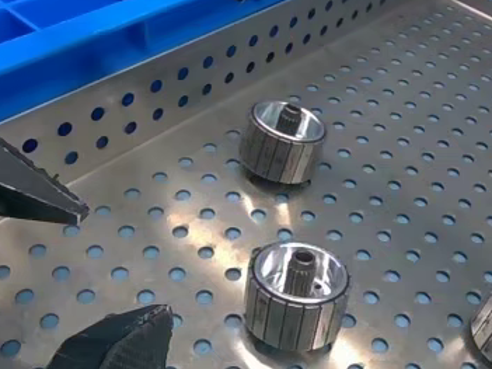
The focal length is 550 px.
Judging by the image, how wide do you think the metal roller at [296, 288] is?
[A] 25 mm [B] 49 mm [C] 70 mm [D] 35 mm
[D]
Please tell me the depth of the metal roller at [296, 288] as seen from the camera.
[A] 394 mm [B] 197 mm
[B]
